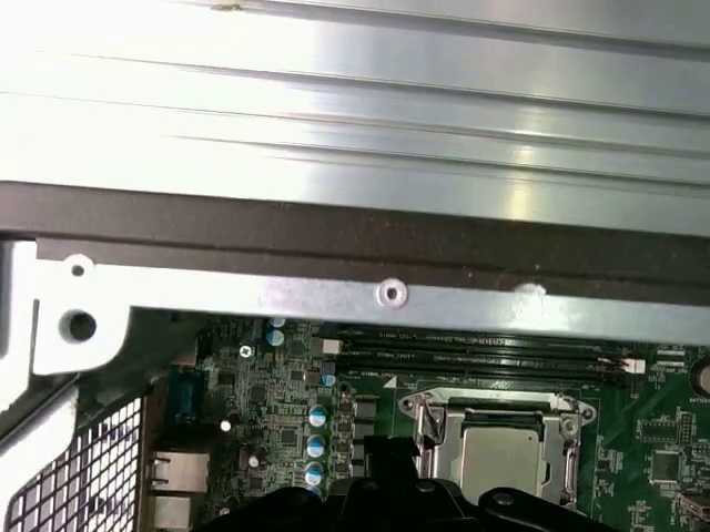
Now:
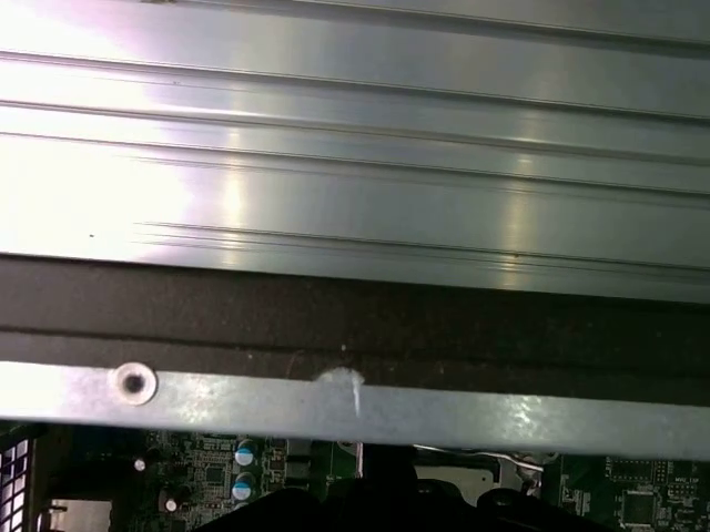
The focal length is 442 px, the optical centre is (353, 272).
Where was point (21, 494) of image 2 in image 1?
[136, 445]
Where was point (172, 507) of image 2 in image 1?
[254, 463]
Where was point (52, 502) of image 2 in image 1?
[157, 454]
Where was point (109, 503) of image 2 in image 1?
[207, 456]
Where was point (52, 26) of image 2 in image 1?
[138, 32]
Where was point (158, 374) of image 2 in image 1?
[408, 286]
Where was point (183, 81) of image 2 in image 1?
[255, 81]
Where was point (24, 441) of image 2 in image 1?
[138, 398]
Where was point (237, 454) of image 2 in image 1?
[311, 417]
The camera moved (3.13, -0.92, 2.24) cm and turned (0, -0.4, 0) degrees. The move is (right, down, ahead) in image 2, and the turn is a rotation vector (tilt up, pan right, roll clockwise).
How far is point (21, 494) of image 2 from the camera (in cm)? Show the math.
Match in image 1: (136, 445)
Lens distortion: small
Without the rotation = (136, 445) rotated by (0, 0.4, 0) degrees = (140, 444)
Shift in x = 140 - 21 = 119 px
Pixels from centre = 140 - 353 = -213 px
Depth = (focal length * move right - pixels from centre * move ahead) / shift = (442 * 3.13 - (-213) * 2.24) / 119 = (1383.46 - (-477.12)) / 119 = 1860.58 / 119 = 15.6 cm
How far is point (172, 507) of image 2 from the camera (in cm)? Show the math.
Match in image 1: (254, 463)
Lens distortion: small
Without the rotation = (254, 463) rotated by (0, 0.4, 0) degrees = (257, 463)
Shift in x = 257 - 172 = 85 px
Pixels from centre = 257 - 353 = -96 px
Depth = (focal length * move right - pixels from centre * move ahead) / shift = (442 * 3.13 - (-96) * 2.24) / 85 = (1383.46 - (-215.04)) / 85 = 1598.5 / 85 = 18.8 cm
